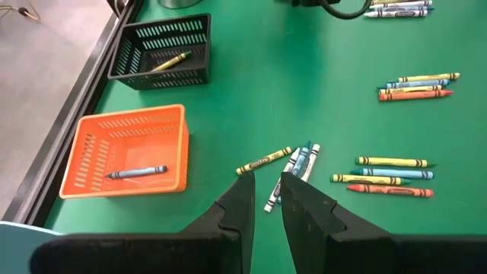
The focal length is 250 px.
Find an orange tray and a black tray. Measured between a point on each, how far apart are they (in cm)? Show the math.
Orange tray: pixel (125, 152), depth ≈ 37.1 cm
Black tray: pixel (164, 49), depth ≈ 44.5 cm
Offset in the image plane ≈ 18.6 cm
Depth offset = 44.5 - 37.1 = 7.4 cm
Total distance = sqrt(offset in the image plane^2 + depth offset^2) = sqrt(18.6^2 + 7.4^2) = 20.0 cm
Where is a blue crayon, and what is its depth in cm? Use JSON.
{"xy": [137, 173], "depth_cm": 34.6}
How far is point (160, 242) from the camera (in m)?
0.035
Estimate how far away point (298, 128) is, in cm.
34.6
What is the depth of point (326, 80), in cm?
37.1
